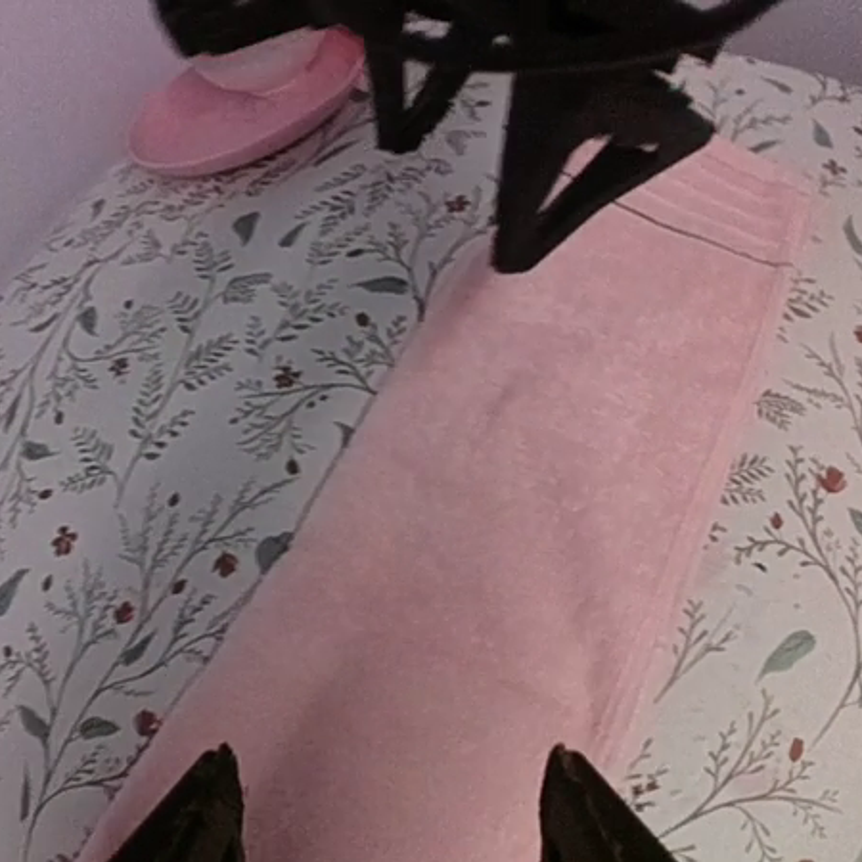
Query: Is the pink towel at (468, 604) less than 30 centimetres from the gripper's fingertips? (Y/N)
Result: Y.
